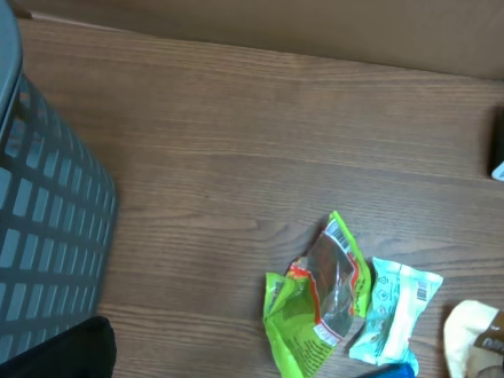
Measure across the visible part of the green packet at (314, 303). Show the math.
Real size ≈ 14.3 cm
Edges: (271, 344), (362, 258)
Apparent size = √((362 - 271)² + (344 - 258)²) = 125 px
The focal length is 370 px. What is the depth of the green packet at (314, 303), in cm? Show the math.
Distance from the camera = focal length × real size / apparent size = 370 × 14.3 / 125 = 42.3 cm
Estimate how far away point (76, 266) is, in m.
0.370
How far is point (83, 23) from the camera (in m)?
0.543
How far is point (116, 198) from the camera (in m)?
0.464
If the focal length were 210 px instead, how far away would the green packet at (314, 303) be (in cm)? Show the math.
Distance from the camera = focal length × real size / apparent size = 210 × 14.3 / 125 = 24.0 cm
